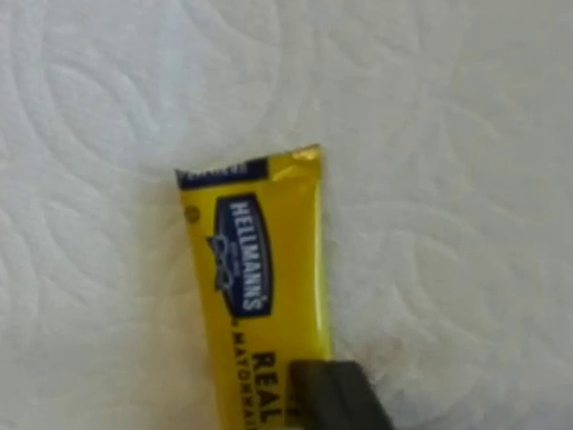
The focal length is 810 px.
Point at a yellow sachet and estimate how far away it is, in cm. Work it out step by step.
Pixel: (253, 199)
Edges: (203, 313), (324, 291)
Size in pixels = √((324 − 203)² + (313 − 291)²) = 123 px
Real size ≈ 2.5 cm
Distance = focal length × real size / size in pixels = 810 × 2.5 / 123 = 16.5 cm
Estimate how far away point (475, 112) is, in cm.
15.3
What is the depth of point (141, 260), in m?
0.172
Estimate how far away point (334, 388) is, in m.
0.151
